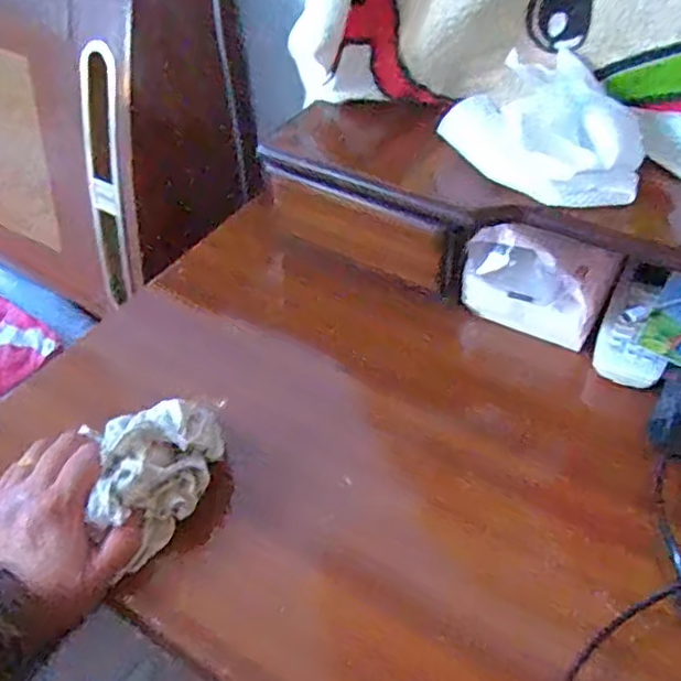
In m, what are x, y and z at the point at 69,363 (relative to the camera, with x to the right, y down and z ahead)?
(-0.234, 0.020, 0.572)

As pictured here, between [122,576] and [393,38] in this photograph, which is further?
[393,38]

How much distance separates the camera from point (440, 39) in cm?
48.1

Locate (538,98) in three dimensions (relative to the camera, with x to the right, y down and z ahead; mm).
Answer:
(136, -167, 457)

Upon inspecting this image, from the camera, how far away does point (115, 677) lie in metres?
0.954

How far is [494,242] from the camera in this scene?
1.596 feet

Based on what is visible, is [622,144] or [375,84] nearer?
[622,144]

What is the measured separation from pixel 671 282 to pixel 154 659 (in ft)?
2.859

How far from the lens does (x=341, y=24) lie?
0.484m

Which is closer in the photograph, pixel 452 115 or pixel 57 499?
pixel 57 499

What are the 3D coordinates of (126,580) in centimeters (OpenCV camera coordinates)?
(-12.8, 14.3, 39.5)

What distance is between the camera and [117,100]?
620 millimetres

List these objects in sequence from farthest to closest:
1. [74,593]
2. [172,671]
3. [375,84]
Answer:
[172,671] > [375,84] > [74,593]

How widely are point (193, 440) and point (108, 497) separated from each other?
0.062 metres

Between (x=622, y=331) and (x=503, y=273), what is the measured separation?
93 mm

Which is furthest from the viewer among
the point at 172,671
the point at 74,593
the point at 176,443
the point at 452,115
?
the point at 172,671

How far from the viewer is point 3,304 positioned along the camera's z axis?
0.855 metres

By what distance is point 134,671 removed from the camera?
37.90 inches

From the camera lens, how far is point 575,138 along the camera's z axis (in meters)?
0.442

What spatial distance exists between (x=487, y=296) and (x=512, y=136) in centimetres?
12.0

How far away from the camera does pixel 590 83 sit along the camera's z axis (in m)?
0.463

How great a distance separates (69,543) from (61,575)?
0.017 meters

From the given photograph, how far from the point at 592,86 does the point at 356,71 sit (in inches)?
7.31
